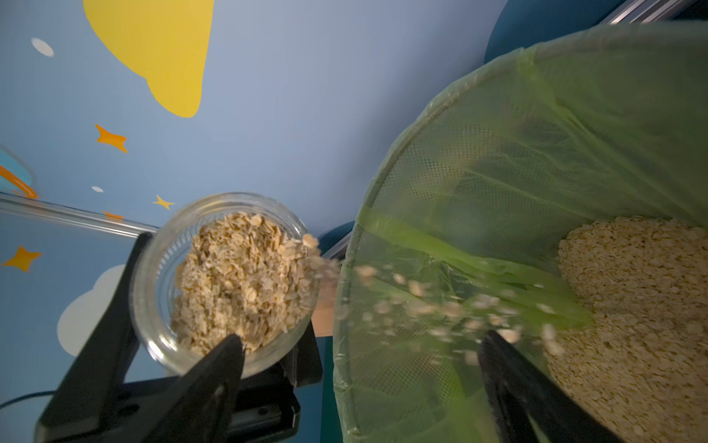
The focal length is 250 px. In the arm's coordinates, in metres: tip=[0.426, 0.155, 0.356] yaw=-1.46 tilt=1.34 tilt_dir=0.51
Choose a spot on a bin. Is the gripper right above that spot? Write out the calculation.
Bin: pixel (387, 180)
Where the gripper would land: (654, 385)
Offset right in the image ~ -0.045 m
Offset up in the image ~ 0.148 m
Image right, in the arm's axes = (cos(yaw), sin(yaw)) = (cos(-1.46), sin(-1.46)) = (0.111, -0.994)
Image up, in the arm's axes = (-sin(yaw), cos(yaw)) = (0.994, 0.111)
Move = offset right * image right + offset up * image up = -0.045 * (0.111, -0.994) + 0.148 * (0.994, 0.111) = (0.142, 0.061) m
Goal = tip + move = (0.426, 0.155) + (0.142, 0.061) = (0.568, 0.216) m
Distance to move = sqrt(0.142**2 + 0.061**2) = 0.155 m
Lined up (within 0.02 m)? 0.155 >= 0.02, so no
